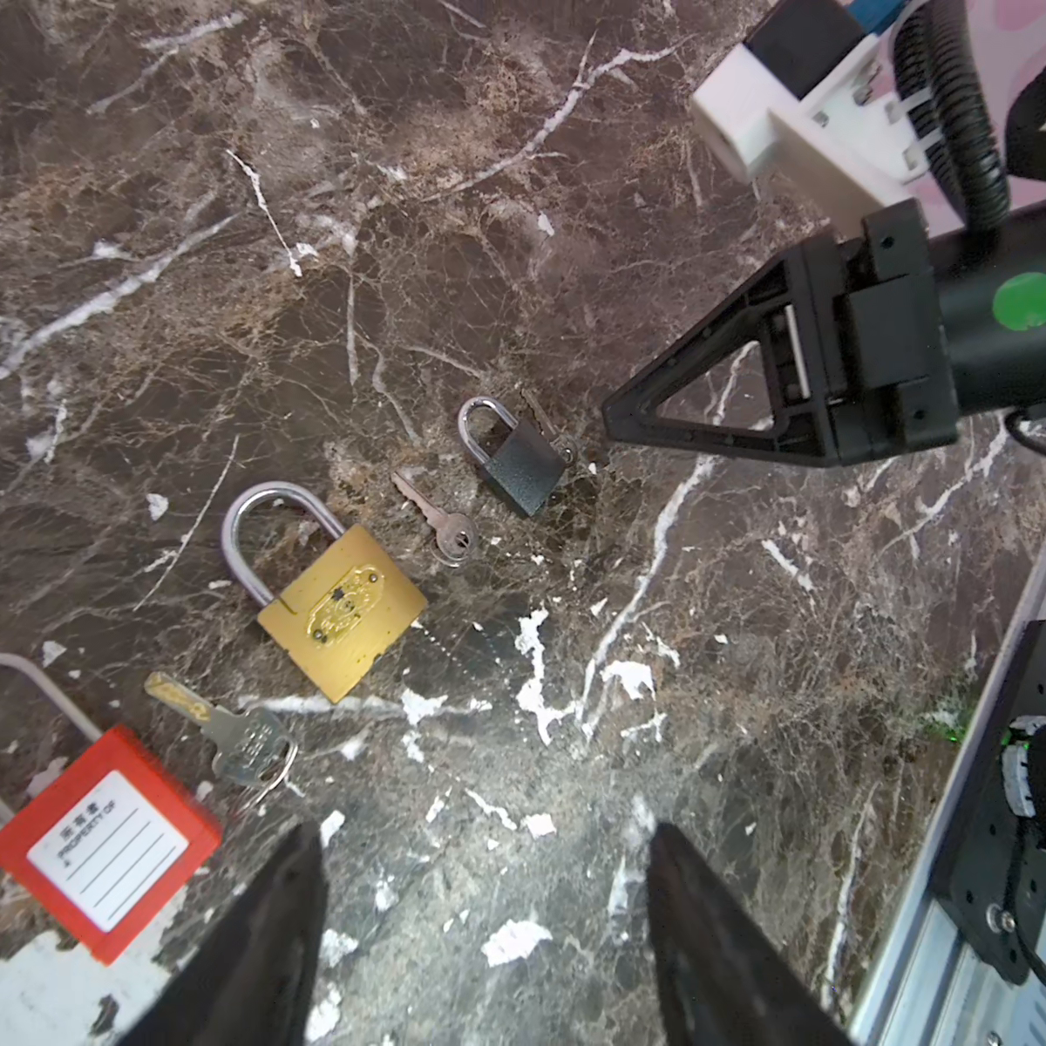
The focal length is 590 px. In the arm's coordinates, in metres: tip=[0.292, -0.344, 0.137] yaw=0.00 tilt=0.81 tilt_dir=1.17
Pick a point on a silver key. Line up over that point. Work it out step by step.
Silver key: at (454, 528)
Going straight down, the gripper lands at: (338, 769)
Gap right in the image ≈ 0.041 m
Gap up in the image ≈ 0.085 m
Image right, in the arm's axes = (cos(yaw), sin(yaw)) = (cos(0.00), sin(0.00)) = (1.000, 0.000)
Image up, in the arm's axes = (-sin(yaw), cos(yaw)) = (0.000, 1.000)
Move = gap right · image right + gap up · image up = 0.041 · (1.000, 0.000) + 0.085 · (0.000, 1.000) = (0.041, 0.085) m
Goal = tip + move = (0.292, -0.344) + (0.041, 0.085) = (0.333, -0.259) m
Length of the move = √(0.041² + 0.085²) = 0.094 m
Lined up to begin with (within 0.02 m)? 0.094 ≥ 0.02, so no
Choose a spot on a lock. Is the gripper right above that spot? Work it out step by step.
Lock: at (524, 470)
Going straight down, the gripper lands at: (338, 769)
Gap right in the image ≈ 0.069 m
Gap up in the image ≈ 0.109 m
Image right, in the arm's axes = (cos(yaw), sin(yaw)) = (cos(0.00), sin(0.00)) = (1.000, 0.000)
Image up, in the arm's axes = (-sin(yaw), cos(yaw)) = (0.000, 1.000)
Move = gap right · image right + gap up · image up = 0.069 · (1.000, 0.000) + 0.109 · (0.000, 1.000) = (0.069, 0.109) m
Goal = tip + move = (0.292, -0.344) + (0.069, 0.109) = (0.361, -0.235) m
Length of the move = √(0.069² + 0.109²) = 0.129 m
Lined up (within 0.02 m)? 0.129 ≥ 0.02, so no
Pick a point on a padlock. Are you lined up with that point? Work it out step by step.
Padlock: at (112, 837)
Going straight down, the gripper lands at: (338, 769)
Gap right in the image ≈ -0.065 m
Gap up in the image ≈ -0.012 m
Image right, in the arm's axes = (cos(yaw), sin(yaw)) = (cos(0.00), sin(0.00)) = (1.000, 0.000)
Image up, in the arm's axes = (-sin(yaw), cos(yaw)) = (0.000, 1.000)
Move = gap right · image right + gap up · image up = -0.065 · (1.000, 0.000) + (-0.012) · (0.000, 1.000) = (-0.065, -0.012) m
Goal = tip + move = (0.292, -0.344) + (-0.065, -0.012) = (0.227, -0.356) m
Length of the move = √((-0.065)² + (-0.012)²) = 0.066 m
Lined up (within 0.02 m)? 0.066 ≥ 0.02, so no
